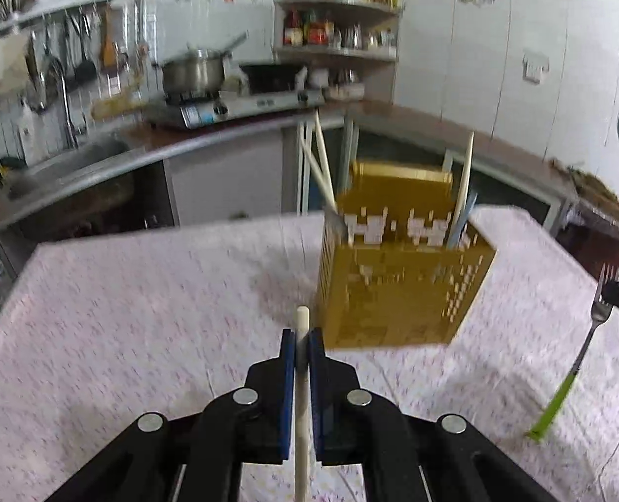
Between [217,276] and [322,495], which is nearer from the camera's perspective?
[322,495]

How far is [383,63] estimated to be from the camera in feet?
5.402

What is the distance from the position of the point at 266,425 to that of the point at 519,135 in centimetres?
185.0

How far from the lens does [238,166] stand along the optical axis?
113.6 centimetres

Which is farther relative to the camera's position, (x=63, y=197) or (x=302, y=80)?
(x=302, y=80)

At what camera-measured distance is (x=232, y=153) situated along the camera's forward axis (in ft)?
3.562

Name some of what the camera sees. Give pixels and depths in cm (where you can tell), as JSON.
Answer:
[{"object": "green handle", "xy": [556, 405]}, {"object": "yellow perforated utensil holder", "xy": [404, 284], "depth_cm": 25.5}, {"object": "cream chopstick", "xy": [301, 467]}]

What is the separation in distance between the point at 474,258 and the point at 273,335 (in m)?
0.213

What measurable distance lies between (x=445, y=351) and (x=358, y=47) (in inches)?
68.98

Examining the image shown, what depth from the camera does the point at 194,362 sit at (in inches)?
10.75

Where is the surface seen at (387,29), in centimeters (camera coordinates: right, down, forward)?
(49.1, -137.3, 146.9)

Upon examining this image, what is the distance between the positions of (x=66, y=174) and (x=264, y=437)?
1.010m

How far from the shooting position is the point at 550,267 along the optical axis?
1.465 feet

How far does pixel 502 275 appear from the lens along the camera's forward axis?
418 mm

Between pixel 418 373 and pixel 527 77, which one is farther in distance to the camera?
pixel 527 77

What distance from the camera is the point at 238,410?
0.065 meters

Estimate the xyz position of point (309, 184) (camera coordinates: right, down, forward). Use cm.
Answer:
(0.1, -32.0, 144.2)

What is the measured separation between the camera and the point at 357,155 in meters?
1.504
